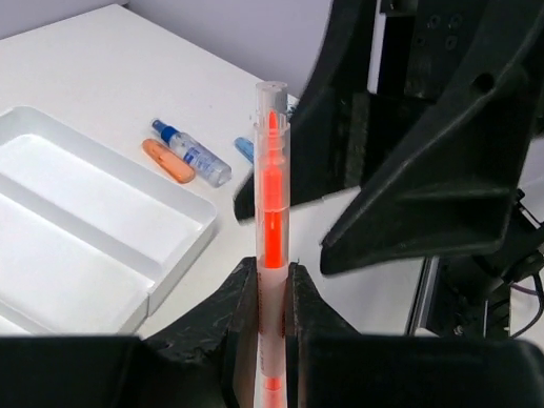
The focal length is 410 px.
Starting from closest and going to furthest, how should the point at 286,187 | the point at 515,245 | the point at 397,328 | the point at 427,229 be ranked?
the point at 286,187 → the point at 427,229 → the point at 515,245 → the point at 397,328

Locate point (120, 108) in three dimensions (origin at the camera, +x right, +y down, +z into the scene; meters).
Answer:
(-0.214, -0.134, 0.601)

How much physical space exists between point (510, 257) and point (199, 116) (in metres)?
0.465

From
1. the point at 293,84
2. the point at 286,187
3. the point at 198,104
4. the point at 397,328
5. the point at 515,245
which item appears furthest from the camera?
the point at 293,84

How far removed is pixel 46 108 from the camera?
55.9 cm

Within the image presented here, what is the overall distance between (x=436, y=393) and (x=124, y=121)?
609mm

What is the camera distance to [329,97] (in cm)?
18.3

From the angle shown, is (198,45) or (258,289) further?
(198,45)

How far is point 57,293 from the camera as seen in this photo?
1.266 feet

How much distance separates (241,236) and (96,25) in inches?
19.38

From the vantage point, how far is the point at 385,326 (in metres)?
0.466

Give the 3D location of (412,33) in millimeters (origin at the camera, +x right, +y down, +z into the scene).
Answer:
(67, -80, 195)

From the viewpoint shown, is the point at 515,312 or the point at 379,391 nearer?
the point at 379,391

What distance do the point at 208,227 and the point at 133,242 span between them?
83 millimetres

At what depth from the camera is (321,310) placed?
9.5 centimetres

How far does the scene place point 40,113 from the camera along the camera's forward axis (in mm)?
496

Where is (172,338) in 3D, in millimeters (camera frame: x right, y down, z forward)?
(-19, 26, 79)

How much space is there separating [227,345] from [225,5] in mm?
788

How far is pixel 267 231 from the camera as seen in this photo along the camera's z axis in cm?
11.9

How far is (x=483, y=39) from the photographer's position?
0.135m

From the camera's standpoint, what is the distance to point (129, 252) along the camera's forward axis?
16.20 inches

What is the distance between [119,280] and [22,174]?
17.7 centimetres

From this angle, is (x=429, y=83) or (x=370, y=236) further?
(x=429, y=83)
